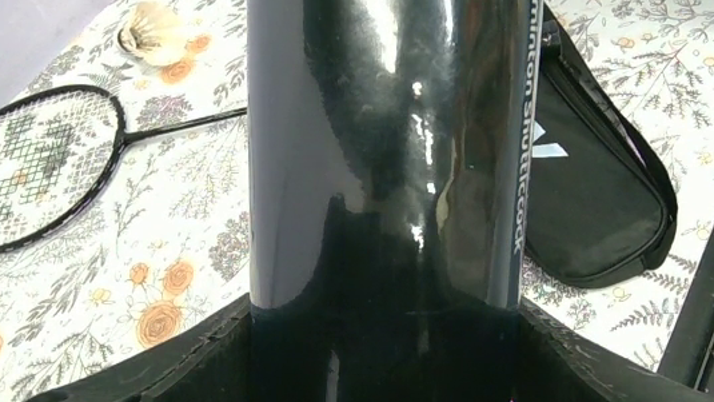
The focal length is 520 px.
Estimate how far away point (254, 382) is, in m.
0.121
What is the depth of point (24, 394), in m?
0.408
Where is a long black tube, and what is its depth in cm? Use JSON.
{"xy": [393, 38], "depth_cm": 9.0}
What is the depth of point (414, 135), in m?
0.093
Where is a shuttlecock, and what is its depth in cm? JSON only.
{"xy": [152, 34], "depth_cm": 59.2}
